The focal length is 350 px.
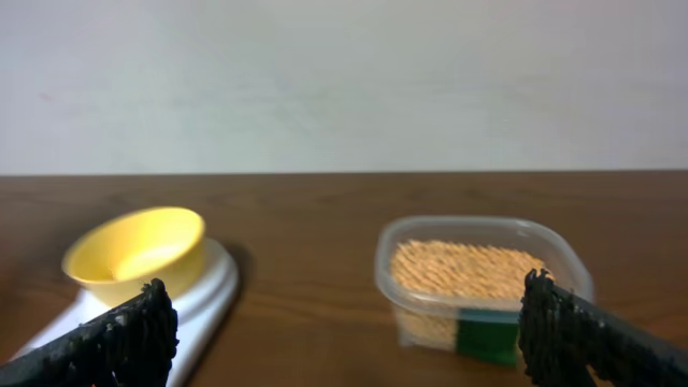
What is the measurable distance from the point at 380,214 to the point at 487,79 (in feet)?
0.859

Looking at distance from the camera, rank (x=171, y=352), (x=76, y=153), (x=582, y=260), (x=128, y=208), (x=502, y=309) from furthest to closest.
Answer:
(x=76, y=153)
(x=128, y=208)
(x=582, y=260)
(x=502, y=309)
(x=171, y=352)

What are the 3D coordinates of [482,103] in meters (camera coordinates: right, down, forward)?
(0.220, -0.137, 0.541)

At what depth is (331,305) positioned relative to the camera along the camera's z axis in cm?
35.7

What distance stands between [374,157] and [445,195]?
0.146 metres

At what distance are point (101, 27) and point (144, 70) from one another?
9.2 centimetres

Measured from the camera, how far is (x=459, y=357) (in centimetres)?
28.9

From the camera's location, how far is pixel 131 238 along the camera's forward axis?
37.0 cm

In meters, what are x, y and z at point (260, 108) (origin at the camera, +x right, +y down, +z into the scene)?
(-0.139, -0.146, 0.606)

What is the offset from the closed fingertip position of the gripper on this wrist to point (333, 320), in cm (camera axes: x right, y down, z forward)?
(-0.6, 9.1, 24.4)

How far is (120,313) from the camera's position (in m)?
0.077

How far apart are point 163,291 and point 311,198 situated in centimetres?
47.9

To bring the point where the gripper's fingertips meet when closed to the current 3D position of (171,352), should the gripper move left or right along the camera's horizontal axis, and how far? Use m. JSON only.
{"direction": "left", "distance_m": 0.045}

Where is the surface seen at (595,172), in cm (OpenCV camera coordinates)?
(39.8, -3.0, 54.0)

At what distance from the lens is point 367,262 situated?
41.1cm

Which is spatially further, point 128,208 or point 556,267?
point 128,208

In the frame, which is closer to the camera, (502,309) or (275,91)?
(502,309)

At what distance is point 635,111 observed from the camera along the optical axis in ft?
1.671

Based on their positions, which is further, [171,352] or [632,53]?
[632,53]

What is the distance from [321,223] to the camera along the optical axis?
1.646ft

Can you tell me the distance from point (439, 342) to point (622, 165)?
484 mm

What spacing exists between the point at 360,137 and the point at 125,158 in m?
0.488

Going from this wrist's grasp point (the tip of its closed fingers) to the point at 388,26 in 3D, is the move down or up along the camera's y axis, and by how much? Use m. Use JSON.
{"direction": "up", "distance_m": 0.278}

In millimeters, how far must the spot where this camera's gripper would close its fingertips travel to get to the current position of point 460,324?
202

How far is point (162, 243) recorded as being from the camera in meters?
0.380

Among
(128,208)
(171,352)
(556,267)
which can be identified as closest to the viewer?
(171,352)

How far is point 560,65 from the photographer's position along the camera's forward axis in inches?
19.59
